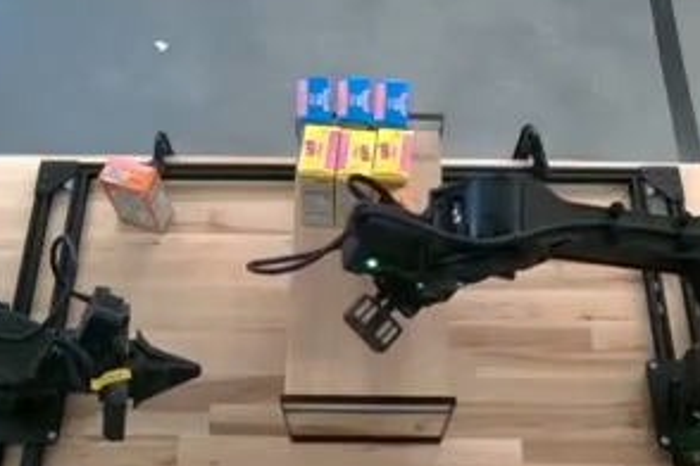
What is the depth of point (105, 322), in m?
0.75
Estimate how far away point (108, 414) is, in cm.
72.1
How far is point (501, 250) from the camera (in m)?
0.61
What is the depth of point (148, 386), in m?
0.81
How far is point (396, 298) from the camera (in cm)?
77.1
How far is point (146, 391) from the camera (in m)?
0.80
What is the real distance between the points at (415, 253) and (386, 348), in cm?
13.6
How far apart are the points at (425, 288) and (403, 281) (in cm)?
3.3
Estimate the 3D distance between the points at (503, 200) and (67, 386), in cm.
47.1
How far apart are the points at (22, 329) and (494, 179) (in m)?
0.44
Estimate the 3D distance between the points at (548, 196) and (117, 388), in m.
0.43
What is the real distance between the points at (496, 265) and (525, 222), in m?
0.04
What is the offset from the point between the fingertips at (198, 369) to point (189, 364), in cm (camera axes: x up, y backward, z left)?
0.6, 0.6, 0.9
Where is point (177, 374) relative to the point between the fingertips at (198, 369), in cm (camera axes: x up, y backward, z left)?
-0.3, 1.7, 2.0
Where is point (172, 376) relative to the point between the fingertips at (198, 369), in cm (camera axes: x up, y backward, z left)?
-0.6, 1.8, 2.5
